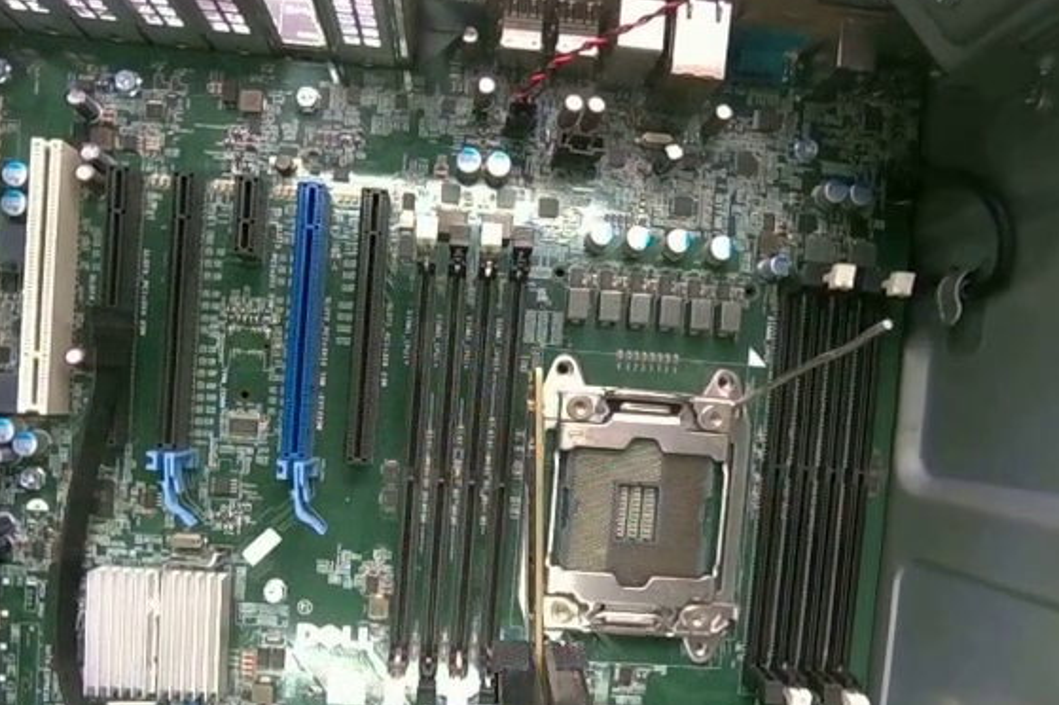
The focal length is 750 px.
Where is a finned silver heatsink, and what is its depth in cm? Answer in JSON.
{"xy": [156, 637], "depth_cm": 24.5}
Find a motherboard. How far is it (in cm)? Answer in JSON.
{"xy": [404, 290], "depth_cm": 25.2}
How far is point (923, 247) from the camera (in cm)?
25.8
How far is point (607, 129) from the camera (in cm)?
25.3
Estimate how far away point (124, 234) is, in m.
0.241
